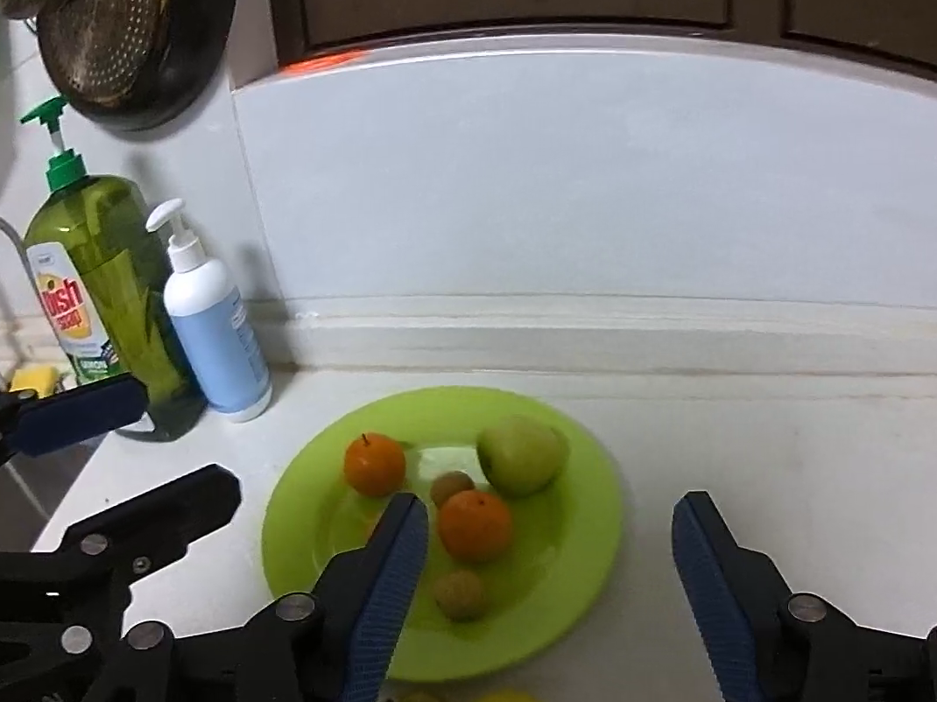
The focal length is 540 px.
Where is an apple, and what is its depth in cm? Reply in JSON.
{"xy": [523, 453], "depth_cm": 31.2}
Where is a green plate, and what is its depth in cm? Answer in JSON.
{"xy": [578, 596], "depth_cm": 26.1}
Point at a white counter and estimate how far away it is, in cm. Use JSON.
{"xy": [849, 500], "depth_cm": 31.9}
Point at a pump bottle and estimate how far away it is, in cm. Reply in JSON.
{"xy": [216, 333], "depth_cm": 34.5}
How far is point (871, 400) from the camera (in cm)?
39.6
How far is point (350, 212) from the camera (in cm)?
38.1
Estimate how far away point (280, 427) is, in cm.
39.4
